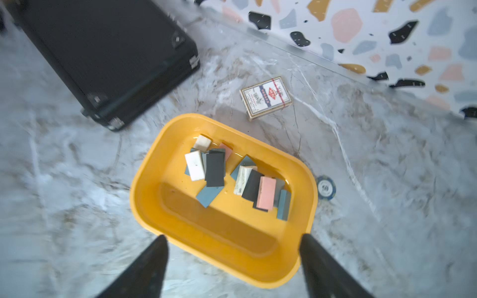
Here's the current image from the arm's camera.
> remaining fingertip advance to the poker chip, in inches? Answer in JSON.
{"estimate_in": 6.9}
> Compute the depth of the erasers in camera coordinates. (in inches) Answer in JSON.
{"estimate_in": 9.9}
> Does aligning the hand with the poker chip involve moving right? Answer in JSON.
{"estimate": true}
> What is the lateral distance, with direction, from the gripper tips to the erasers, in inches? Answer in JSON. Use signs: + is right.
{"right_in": -1.3}
